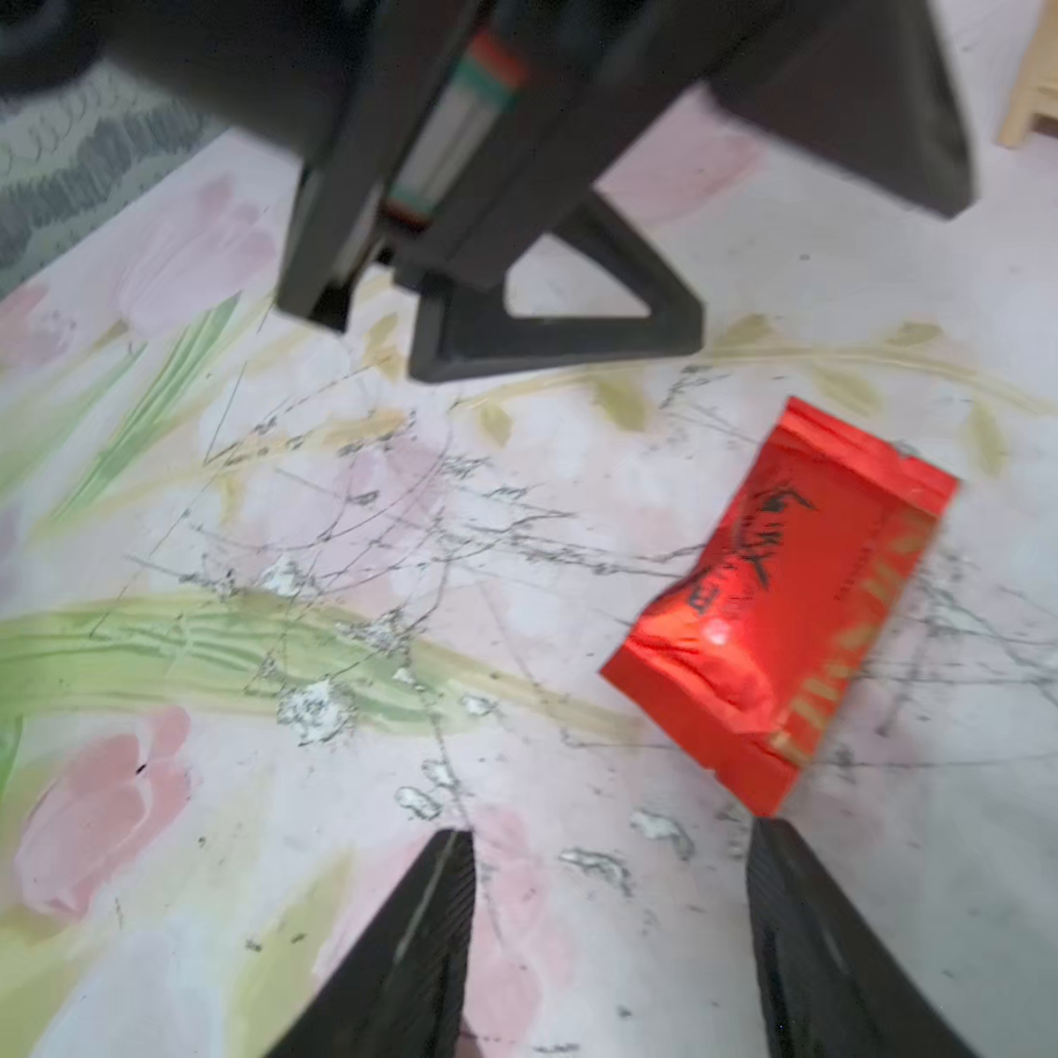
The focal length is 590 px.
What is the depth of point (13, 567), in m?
0.254
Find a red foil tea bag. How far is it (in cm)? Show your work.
Location: (741, 655)
Opposite edges: (683, 748), (889, 445)
Size in pixels = sqrt((889 - 683)**2 + (748 - 445)**2) = 366 px
Real size ~ 10.3 cm
Distance = focal length * real size / size in pixels = 590 * 10.3 / 366 = 16.6 cm
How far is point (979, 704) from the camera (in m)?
0.156
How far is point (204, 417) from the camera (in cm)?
26.6
